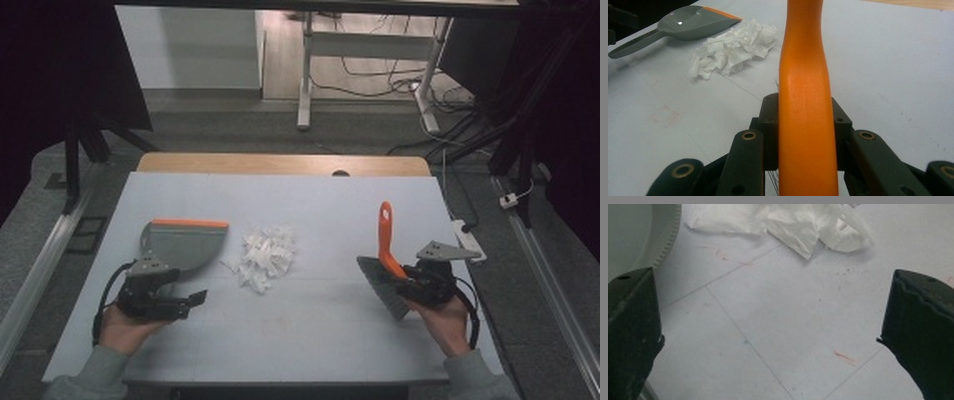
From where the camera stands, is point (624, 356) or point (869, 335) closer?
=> Point (624, 356)
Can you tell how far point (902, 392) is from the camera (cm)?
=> 17.4 centimeters
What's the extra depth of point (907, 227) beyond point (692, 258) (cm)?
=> 6.0 centimeters
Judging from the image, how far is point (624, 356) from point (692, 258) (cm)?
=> 11.9 centimeters
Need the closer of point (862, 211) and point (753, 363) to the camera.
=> Point (753, 363)
